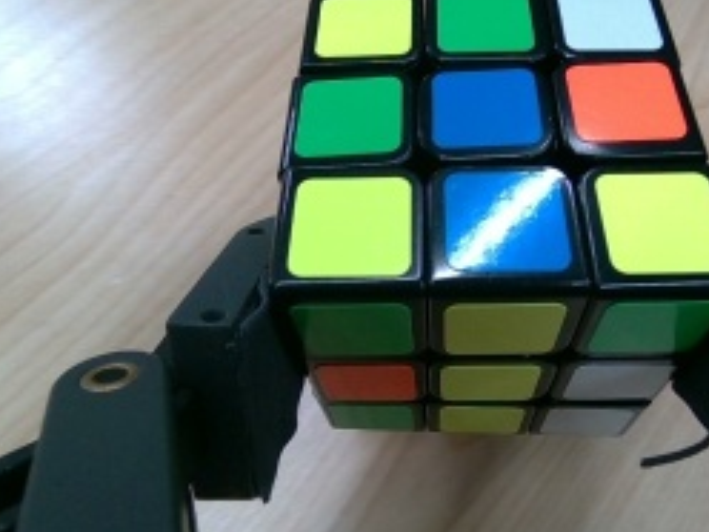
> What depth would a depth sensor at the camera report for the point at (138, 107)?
204 mm
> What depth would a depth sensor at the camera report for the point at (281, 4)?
225 mm
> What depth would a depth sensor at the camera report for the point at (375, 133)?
76 mm
